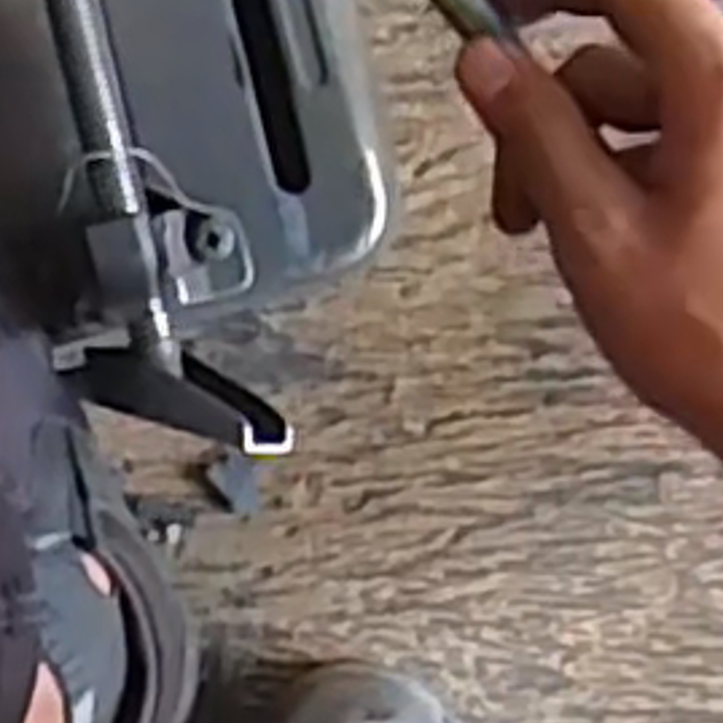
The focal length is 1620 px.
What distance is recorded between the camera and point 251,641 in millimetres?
680

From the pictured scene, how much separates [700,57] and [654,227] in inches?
1.54

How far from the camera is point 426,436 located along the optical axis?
26.47 inches

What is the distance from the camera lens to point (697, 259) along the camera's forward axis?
339 millimetres

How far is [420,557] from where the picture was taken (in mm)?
677

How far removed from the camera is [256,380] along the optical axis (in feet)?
2.208

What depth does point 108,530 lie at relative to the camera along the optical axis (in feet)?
1.831

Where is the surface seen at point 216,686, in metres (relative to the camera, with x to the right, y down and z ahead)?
(-0.060, 0.134, 0.682)

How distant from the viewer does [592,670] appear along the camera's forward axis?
0.681m

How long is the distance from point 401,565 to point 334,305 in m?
0.112

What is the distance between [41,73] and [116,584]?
0.608ft

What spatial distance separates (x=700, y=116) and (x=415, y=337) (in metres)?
0.329

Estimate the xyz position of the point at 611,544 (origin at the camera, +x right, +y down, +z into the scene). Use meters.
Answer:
(0.103, 0.075, 0.673)

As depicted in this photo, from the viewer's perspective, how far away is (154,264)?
1.762 ft

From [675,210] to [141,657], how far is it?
1.022ft

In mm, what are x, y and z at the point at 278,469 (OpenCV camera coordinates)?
(-34, 44, 676)

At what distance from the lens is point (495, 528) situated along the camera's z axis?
2.214ft
